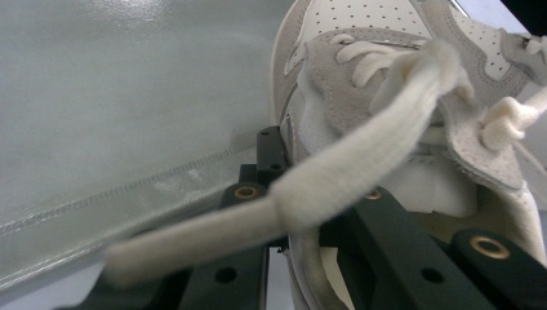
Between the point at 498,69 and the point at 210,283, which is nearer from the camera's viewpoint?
the point at 210,283

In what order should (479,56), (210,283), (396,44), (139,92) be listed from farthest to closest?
(139,92) > (479,56) > (396,44) > (210,283)

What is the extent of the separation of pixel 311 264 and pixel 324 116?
50 millimetres

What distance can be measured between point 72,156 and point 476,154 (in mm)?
178

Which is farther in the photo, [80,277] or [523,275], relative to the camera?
[80,277]

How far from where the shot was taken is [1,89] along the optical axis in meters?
0.15

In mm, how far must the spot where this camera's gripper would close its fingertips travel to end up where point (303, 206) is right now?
41

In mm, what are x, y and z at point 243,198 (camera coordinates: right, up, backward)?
(-8, -12, -77)

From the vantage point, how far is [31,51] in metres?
0.16

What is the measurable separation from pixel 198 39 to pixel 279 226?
17.4 centimetres

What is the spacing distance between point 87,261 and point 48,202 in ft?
0.12

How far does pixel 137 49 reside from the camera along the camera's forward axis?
181mm

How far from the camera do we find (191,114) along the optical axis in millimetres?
173

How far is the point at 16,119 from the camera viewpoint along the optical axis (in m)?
0.14

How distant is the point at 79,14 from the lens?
0.18 meters

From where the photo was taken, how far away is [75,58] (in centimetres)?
16.7

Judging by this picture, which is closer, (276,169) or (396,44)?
(276,169)

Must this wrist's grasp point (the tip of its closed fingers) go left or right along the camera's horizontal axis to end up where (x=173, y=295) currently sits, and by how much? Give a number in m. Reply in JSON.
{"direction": "left", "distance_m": 0.025}

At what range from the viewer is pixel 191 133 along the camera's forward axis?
168 mm

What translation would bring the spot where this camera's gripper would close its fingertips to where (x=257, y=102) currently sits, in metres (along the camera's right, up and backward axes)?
(-0.016, 0.031, -0.083)

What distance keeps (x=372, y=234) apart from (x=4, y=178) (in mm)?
165

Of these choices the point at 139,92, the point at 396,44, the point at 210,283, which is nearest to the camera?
the point at 210,283

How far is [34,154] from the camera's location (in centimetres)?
14.0

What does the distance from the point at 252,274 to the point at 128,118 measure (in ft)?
0.46

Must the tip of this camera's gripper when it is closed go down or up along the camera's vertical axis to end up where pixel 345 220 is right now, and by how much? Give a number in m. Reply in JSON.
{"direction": "down", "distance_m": 0.022}

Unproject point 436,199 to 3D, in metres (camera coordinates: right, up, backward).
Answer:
(0.057, -0.015, -0.097)

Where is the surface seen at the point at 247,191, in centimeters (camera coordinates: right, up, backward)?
(-0.8, -1.0, -8.0)
